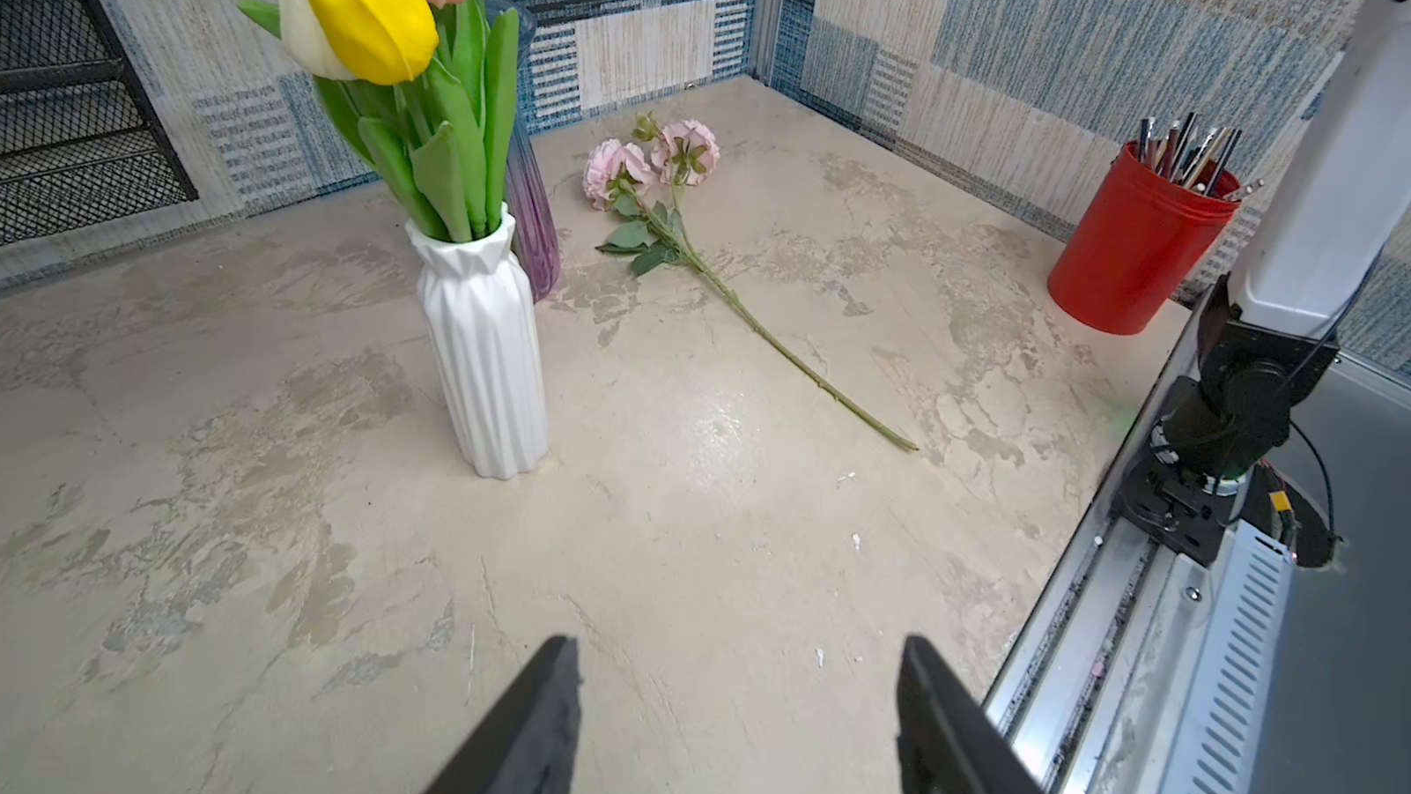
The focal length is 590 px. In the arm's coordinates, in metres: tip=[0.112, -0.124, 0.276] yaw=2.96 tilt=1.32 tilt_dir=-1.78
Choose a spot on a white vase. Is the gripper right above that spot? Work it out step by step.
White vase: at (474, 286)
Spot straight below the gripper: below the picture
Error right in the picture ≈ -0.131 m
Error up in the picture ≈ 0.211 m
Picture right, in the arm's axes = (cos(yaw), sin(yaw)) = (cos(2.96), sin(2.96)) = (-0.984, 0.181)
Picture up, in the arm's axes = (-sin(yaw), cos(yaw)) = (-0.181, -0.984)
Move = error right * picture right + error up * picture up = -0.131 * (-0.984, 0.181) + 0.211 * (-0.181, -0.984) = (0.091, -0.231) m
Goal = tip + move = (0.112, -0.124) + (0.091, -0.231) = (0.203, -0.355) m
Length of the move = sqrt(0.091^2 + (-0.231)^2) = 0.248 m
Lined up (within 0.02 m)? 0.248 >= 0.02, so no
